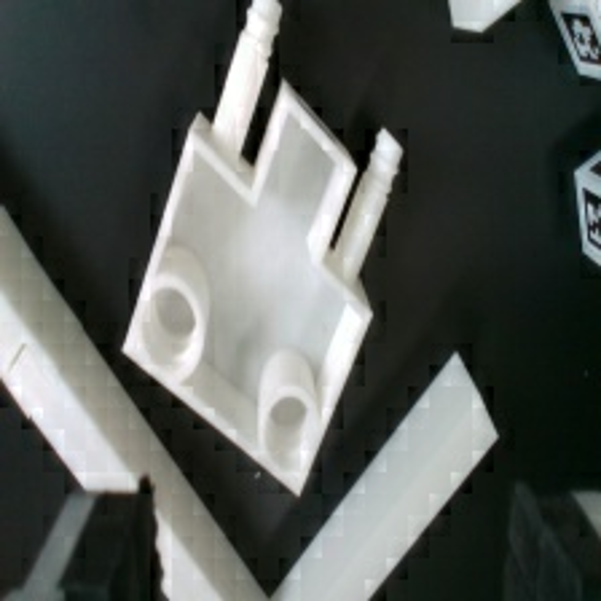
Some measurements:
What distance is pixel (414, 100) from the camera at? 22.3 centimetres
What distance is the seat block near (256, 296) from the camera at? 23.5 centimetres
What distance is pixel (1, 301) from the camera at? 19.4 centimetres
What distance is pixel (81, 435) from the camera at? 21.3 centimetres
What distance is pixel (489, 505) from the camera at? 28.4 centimetres
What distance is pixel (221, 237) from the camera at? 22.6 centimetres
